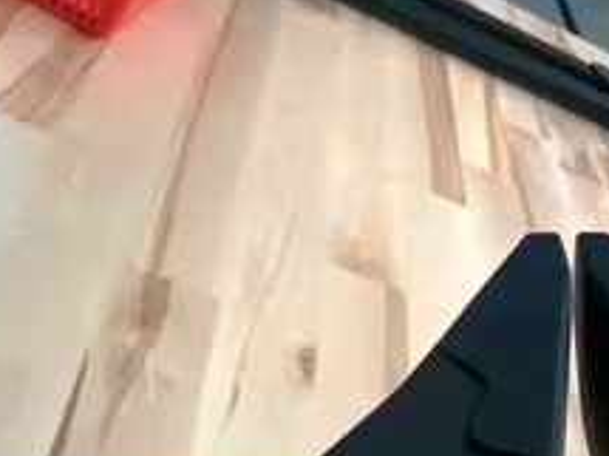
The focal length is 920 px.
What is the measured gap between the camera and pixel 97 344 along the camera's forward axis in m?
0.365

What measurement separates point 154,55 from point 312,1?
0.180 meters

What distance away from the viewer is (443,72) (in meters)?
0.674

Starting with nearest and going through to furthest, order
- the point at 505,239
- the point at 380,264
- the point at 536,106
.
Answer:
the point at 380,264 → the point at 505,239 → the point at 536,106

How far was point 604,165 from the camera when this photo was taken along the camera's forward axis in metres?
0.679

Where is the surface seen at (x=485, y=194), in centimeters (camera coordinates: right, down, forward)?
(11.3, -2.1, 56.7)

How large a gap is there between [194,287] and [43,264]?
5.9cm

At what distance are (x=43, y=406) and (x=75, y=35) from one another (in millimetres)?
234

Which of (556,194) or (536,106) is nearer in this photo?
(556,194)

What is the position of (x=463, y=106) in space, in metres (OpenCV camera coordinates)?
(0.113, -0.087, 0.648)

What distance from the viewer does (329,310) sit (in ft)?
1.414

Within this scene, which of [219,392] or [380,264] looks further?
[380,264]

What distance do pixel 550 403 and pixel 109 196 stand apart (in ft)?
1.226

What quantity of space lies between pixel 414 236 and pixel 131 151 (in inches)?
5.97

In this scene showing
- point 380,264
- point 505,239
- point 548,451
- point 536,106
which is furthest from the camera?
point 536,106

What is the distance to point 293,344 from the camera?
405 millimetres

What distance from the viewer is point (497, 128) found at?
2.112 feet

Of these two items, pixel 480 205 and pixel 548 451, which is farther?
pixel 480 205

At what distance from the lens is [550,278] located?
8.9 cm

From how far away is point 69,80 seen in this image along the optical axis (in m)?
0.477

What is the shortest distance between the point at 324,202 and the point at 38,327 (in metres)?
0.172

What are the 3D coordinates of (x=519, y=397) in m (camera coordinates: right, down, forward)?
(0.016, 0.012, 0.067)

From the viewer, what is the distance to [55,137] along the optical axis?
44.0cm
